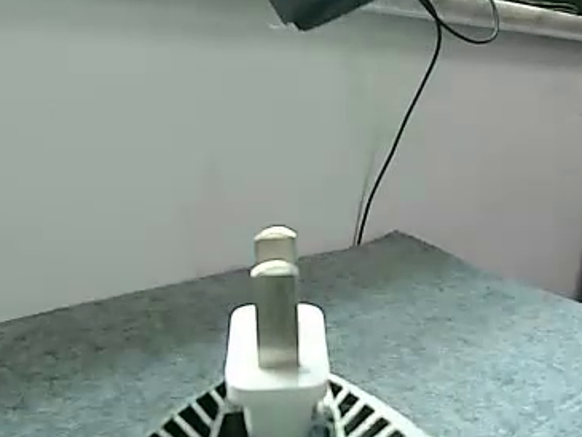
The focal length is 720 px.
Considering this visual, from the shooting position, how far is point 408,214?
2.729 ft

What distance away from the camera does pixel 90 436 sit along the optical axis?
0.374m

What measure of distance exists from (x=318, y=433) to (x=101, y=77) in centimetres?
44.6

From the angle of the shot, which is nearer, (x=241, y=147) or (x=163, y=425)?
(x=163, y=425)

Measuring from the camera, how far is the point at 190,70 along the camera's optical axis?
22.52 inches

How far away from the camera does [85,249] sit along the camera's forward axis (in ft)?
1.778

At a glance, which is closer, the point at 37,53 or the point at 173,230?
the point at 37,53

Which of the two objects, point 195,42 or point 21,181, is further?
point 195,42

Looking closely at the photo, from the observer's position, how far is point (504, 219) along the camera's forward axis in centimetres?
99.6

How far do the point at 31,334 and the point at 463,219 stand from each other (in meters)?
0.592

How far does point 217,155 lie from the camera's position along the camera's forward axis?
0.612 metres

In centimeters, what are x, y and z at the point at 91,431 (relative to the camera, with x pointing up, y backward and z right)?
(-11.3, -37.8, -10.6)

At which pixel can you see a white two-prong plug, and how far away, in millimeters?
[276,356], 118 millimeters

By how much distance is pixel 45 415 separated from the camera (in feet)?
1.280

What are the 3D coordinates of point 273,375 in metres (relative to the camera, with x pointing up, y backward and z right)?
(-0.026, -0.117, -0.003)

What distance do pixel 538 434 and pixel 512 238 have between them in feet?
2.141

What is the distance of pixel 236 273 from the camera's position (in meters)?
0.635

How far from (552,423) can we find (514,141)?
598 mm
